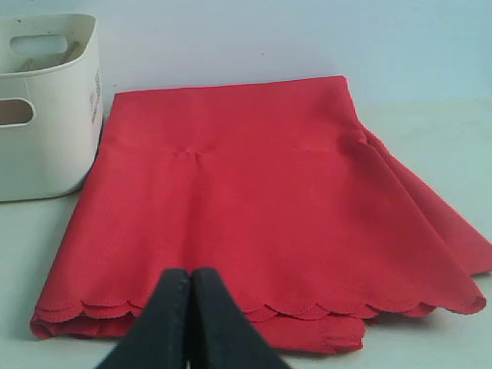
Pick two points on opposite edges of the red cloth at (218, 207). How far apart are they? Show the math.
Real span ≈ 34.8 cm
Opposite edges: (79, 200), (465, 222)
Span in the image = √((465 - 79)² + (222 - 200)²) = 387 px
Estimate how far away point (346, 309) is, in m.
0.346
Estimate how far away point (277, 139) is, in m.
0.573
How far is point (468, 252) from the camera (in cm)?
38.5
